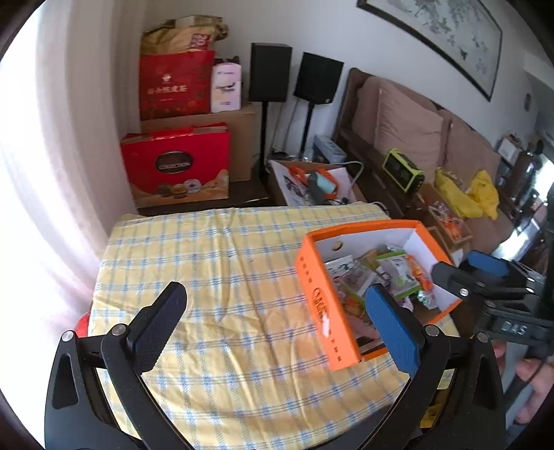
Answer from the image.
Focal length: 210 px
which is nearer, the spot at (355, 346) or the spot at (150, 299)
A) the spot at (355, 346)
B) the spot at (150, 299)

A) the spot at (355, 346)

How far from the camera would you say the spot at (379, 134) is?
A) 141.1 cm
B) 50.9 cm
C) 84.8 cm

C) 84.8 cm

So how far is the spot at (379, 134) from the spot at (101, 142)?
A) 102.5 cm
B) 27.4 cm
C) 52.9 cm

A) 102.5 cm

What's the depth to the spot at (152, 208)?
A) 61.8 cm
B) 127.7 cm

A) 61.8 cm

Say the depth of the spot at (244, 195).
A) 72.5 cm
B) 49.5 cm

A) 72.5 cm

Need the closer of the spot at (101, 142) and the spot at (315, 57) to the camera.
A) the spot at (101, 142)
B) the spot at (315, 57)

A) the spot at (101, 142)

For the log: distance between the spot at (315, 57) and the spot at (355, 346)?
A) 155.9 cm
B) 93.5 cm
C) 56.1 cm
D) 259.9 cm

B) 93.5 cm

